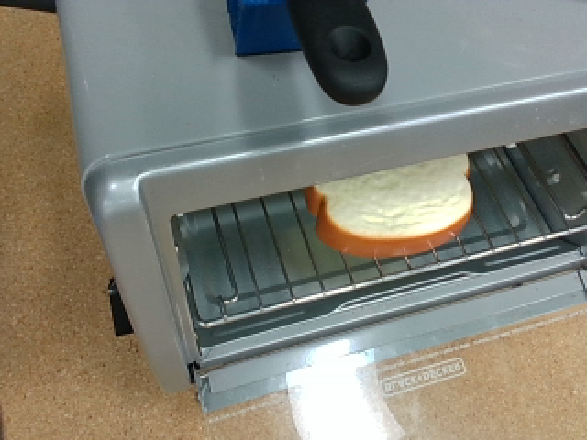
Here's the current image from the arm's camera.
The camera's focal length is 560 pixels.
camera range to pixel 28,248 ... 456 millimeters
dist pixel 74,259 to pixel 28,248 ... 38 millimeters
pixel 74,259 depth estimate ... 455 millimeters
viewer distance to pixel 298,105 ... 235 millimeters
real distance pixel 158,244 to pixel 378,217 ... 133 millimeters
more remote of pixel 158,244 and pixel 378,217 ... pixel 378,217
